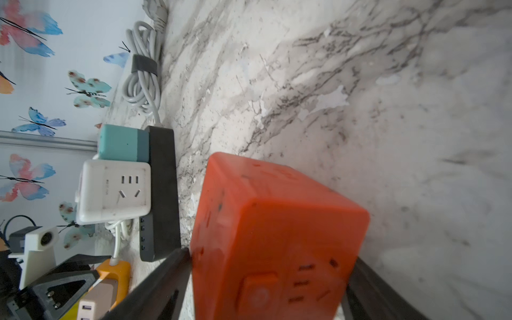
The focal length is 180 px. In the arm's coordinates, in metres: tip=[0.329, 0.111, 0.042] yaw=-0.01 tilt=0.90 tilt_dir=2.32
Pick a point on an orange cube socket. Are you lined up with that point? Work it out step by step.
Orange cube socket: at (271, 230)
Spot straight below the gripper: (258, 261)
Error right in the picture ~ 0.029 m
Error up in the picture ~ 0.023 m
Picture right, in the arm's axes = (cos(yaw), sin(yaw)) = (cos(-0.01), sin(-0.01)) = (1.000, -0.010)
Picture up, in the arm's axes = (-sin(yaw), cos(yaw)) = (0.010, 1.000)
Move = error right * picture right + error up * picture up = 0.029 * (1.000, -0.010) + 0.023 * (0.010, 1.000) = (0.029, 0.023) m
Goal = tip + move = (0.329, 0.111) + (0.029, 0.023) = (0.358, 0.134) m
Distance to move = sqrt(0.029**2 + 0.023**2) = 0.037 m
Lined up (within 0.02 m)? 0.037 >= 0.02, so no
